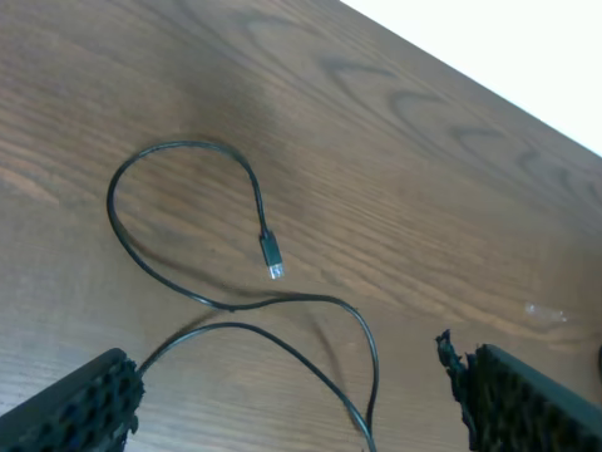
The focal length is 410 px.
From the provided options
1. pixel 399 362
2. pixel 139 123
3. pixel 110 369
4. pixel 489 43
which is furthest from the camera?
pixel 489 43

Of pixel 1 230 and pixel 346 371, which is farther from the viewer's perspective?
pixel 346 371

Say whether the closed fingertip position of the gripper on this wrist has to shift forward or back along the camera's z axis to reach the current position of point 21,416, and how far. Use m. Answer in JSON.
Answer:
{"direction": "back", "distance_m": 0.031}

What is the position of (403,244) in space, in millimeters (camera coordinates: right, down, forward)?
(118, 21, 469)

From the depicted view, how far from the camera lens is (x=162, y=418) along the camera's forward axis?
1.066 ft

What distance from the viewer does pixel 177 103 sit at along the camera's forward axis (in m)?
0.388

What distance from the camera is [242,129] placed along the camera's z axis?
1.352 feet

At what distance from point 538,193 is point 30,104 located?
0.639 m

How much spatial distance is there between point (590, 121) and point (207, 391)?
67.1 cm

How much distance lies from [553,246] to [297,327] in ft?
1.403

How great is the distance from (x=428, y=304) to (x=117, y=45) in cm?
41.7

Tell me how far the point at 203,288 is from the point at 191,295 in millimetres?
14

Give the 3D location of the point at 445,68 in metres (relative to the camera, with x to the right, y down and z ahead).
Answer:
(0.204, -0.222, 0.571)

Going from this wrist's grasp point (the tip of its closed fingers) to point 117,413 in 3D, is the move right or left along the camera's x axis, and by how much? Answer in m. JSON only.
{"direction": "left", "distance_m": 0.039}

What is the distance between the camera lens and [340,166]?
0.455 meters

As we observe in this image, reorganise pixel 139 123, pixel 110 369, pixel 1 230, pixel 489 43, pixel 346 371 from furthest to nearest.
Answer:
1. pixel 489 43
2. pixel 346 371
3. pixel 139 123
4. pixel 1 230
5. pixel 110 369

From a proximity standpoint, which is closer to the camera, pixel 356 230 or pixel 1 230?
pixel 1 230

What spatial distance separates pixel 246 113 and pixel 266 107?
25 mm

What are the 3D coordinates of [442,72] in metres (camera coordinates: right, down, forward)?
(0.197, -0.215, 0.566)

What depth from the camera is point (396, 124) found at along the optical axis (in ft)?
1.660

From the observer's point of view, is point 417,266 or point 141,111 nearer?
point 141,111

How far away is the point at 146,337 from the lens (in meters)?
0.333

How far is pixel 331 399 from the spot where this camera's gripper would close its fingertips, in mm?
326

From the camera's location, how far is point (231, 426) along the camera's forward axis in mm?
346

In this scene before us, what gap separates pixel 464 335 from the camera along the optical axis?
48.0cm

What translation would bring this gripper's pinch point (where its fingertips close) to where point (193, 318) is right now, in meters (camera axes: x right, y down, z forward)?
(-0.092, 0.046, 0.257)

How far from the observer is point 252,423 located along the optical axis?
35.5 centimetres
